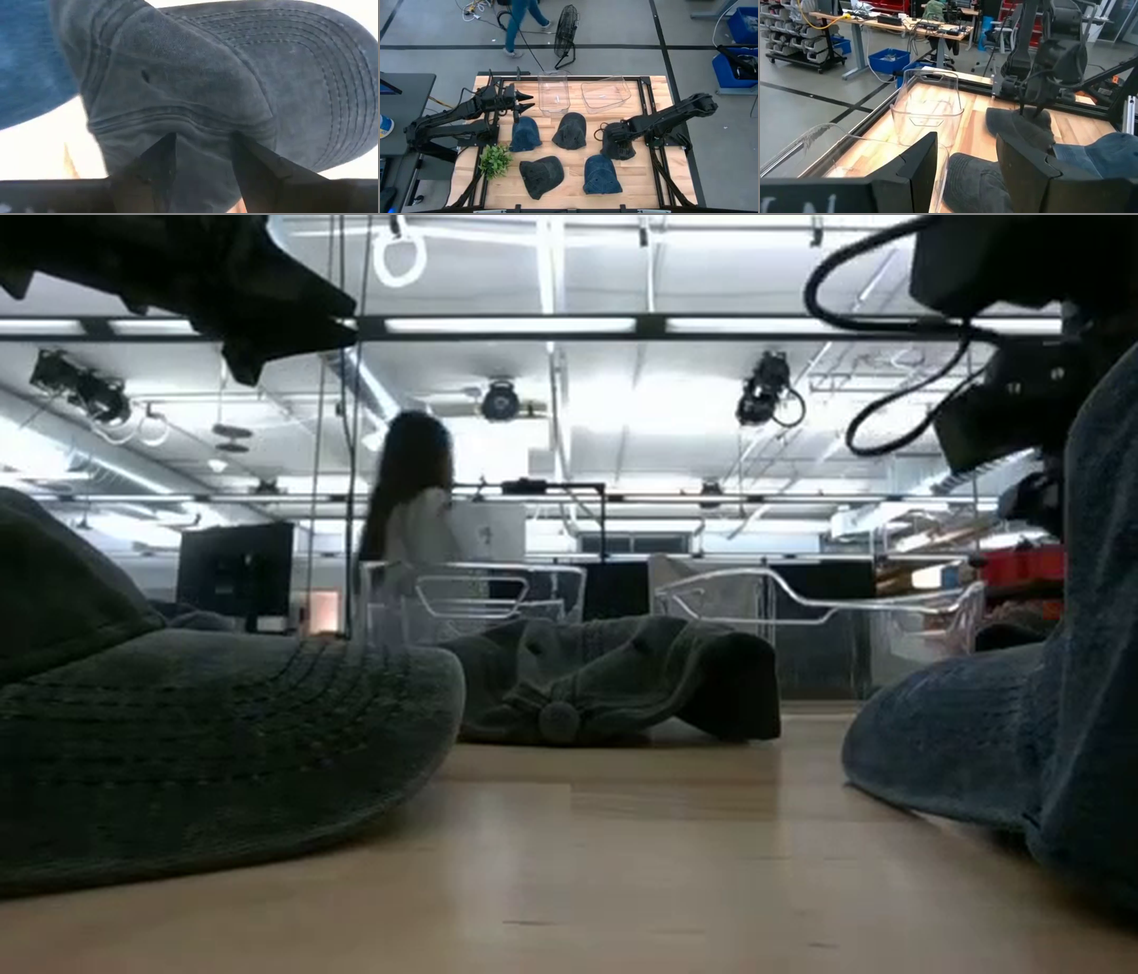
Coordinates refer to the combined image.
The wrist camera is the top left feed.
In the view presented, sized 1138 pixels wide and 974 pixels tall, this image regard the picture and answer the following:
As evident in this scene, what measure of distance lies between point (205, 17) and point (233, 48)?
0.026 metres

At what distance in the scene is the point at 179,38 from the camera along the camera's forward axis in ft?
0.339

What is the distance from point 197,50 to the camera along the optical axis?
0.338 feet

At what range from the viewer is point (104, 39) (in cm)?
10.8

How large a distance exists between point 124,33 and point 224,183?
104mm

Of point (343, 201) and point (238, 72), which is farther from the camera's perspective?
point (238, 72)

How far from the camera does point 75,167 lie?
172 mm

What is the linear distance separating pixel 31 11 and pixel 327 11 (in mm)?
172

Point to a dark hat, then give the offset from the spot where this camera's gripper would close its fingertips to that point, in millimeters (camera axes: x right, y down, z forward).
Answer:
[195,77], offset (-6, -35, -3)

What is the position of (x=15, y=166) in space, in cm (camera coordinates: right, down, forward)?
(-15.6, 5.3, 17.2)

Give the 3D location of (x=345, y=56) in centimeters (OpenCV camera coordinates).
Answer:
(9.4, -3.0, 11.2)

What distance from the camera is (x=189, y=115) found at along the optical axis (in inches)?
4.36

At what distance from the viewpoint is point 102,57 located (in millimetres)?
111

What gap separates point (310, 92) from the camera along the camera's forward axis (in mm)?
115

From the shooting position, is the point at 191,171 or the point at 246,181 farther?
the point at 191,171

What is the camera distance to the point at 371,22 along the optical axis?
14.1 cm

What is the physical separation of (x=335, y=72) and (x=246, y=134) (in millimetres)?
67

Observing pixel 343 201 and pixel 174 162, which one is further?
pixel 174 162
